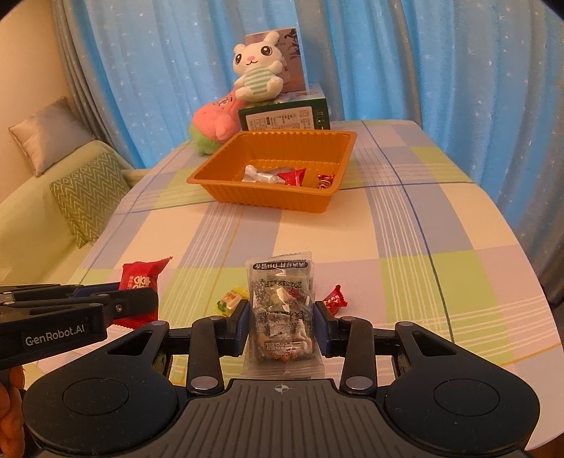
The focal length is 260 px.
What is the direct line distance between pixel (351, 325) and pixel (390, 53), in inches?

34 in

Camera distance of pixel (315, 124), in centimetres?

55 cm

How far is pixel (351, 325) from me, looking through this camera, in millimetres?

91 mm

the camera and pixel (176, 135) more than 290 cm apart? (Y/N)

N

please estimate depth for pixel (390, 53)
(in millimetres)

605 mm

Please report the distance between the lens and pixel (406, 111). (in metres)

0.70 m

